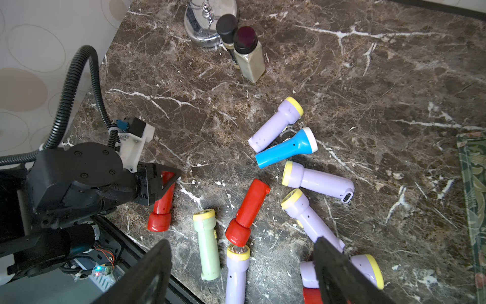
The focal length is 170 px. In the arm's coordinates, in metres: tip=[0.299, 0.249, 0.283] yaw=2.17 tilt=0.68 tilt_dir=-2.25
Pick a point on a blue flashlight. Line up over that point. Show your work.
Blue flashlight: at (302, 144)
Going straight down, the gripper lands at: (272, 202)
Offset right in the image ≈ 0.061 m
Offset up in the image ≈ 0.103 m
Image right, in the arm's axes = (cos(yaw), sin(yaw)) = (cos(2.17), sin(2.17)) = (-0.564, 0.826)
Image up, in the arm's axes = (-sin(yaw), cos(yaw)) = (-0.826, -0.564)
Move = offset right · image right + offset up · image up = 0.061 · (-0.564, 0.826) + 0.103 · (-0.826, -0.564) = (-0.119, -0.008) m
New position = tip + move = (0.299, 0.249) + (-0.119, -0.008) = (0.180, 0.241) m
Distance to move = √((-0.119)² + (-0.008)²) = 0.119 m
Lined up before the move (within 0.02 m)? 0.119 ≥ 0.02, so no
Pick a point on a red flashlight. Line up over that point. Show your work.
Red flashlight: at (238, 231)
Going straight down, the gripper lands at: (272, 202)
Offset right in the image ≈ -0.060 m
Offset up in the image ≈ -0.047 m
Image right, in the arm's axes = (cos(yaw), sin(yaw)) = (cos(2.17), sin(2.17)) = (-0.564, 0.826)
Image up, in the arm's axes = (-sin(yaw), cos(yaw)) = (-0.826, -0.564)
Move = offset right · image right + offset up · image up = -0.060 · (-0.564, 0.826) + (-0.047) · (-0.826, -0.564) = (0.073, -0.023) m
New position = tip + move = (0.299, 0.249) + (0.073, -0.023) = (0.372, 0.226) m
Distance to move = √(0.073² + (-0.023)²) = 0.077 m
Lined up before the move (within 0.02 m)? 0.077 ≥ 0.02, so no
